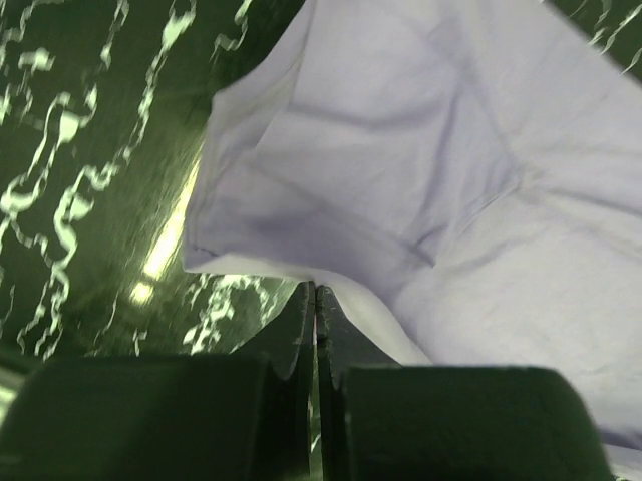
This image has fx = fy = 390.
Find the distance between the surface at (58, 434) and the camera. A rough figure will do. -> 3 cm
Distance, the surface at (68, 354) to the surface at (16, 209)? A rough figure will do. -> 13 cm
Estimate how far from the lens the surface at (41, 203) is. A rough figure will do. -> 31 cm
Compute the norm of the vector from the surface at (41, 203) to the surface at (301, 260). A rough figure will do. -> 21 cm
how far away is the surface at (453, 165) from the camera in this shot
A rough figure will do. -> 32 cm
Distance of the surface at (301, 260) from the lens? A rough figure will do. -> 32 cm
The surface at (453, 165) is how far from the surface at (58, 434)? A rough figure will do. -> 32 cm
